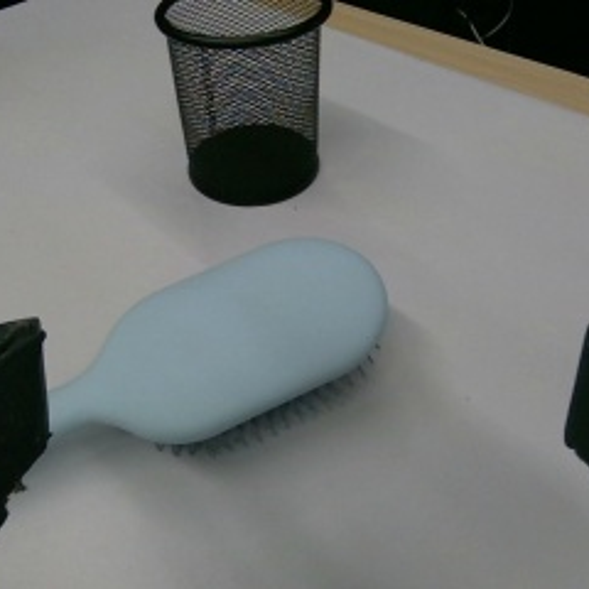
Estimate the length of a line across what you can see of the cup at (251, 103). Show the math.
Real size ≈ 7.6 cm
Edge pixels: (177, 103), (317, 103)
Size in pixels = 317 - 177 = 140 px
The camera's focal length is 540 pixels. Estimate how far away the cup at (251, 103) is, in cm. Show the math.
Depth = focal length * real size / size in pixels = 540 * 7.6 / 140 = 29.3 cm
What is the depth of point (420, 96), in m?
0.383
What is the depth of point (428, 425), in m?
0.214
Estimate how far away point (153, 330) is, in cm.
21.1
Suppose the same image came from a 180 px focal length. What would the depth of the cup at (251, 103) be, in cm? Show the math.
Depth = focal length * real size / size in pixels = 180 * 7.6 / 140 = 9.8 cm
